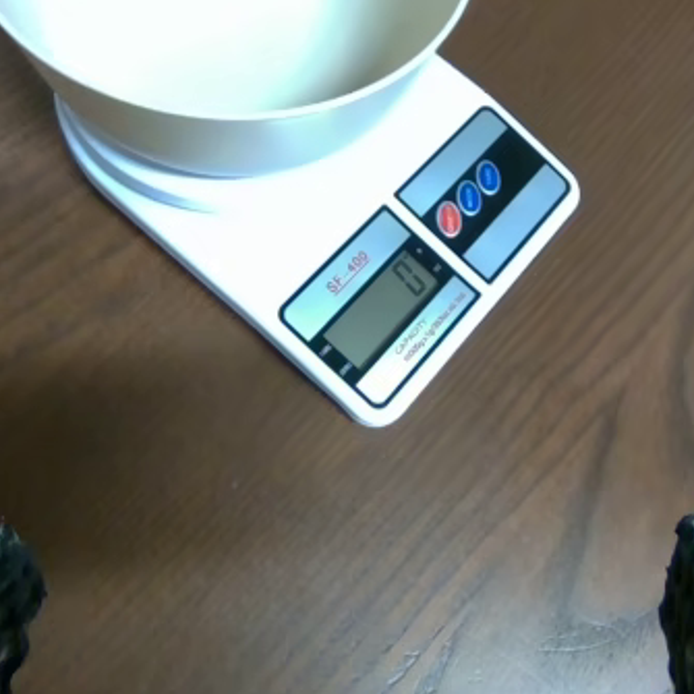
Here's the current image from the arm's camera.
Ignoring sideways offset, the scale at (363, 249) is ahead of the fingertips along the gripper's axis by 0.19 metres.
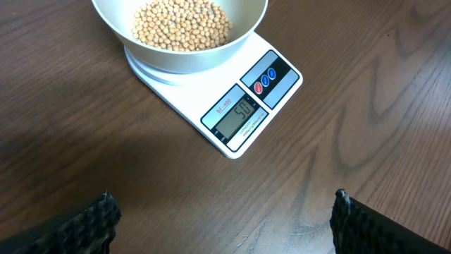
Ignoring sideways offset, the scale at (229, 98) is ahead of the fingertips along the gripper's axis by 0.19 metres.
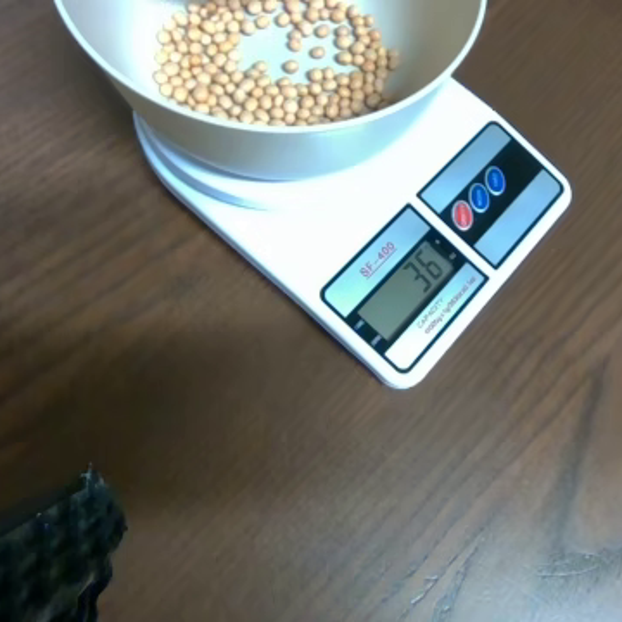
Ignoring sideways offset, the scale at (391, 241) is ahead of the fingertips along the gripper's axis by 0.19 metres.
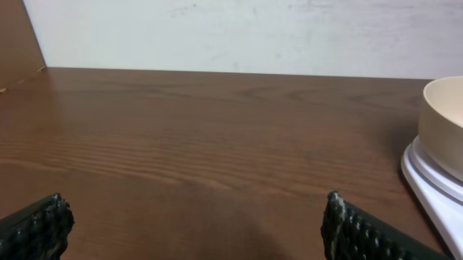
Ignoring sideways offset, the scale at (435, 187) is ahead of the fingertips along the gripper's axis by 0.14 metres.
